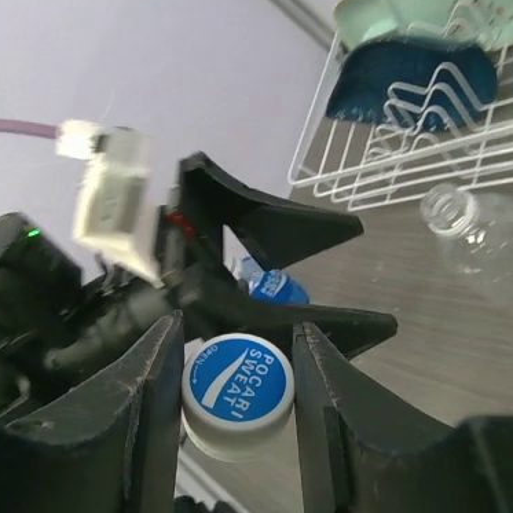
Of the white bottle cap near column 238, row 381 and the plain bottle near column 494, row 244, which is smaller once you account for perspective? the white bottle cap
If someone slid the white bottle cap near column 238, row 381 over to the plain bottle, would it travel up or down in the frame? up
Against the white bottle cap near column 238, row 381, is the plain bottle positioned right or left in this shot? right
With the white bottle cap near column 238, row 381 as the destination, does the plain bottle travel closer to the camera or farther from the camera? closer
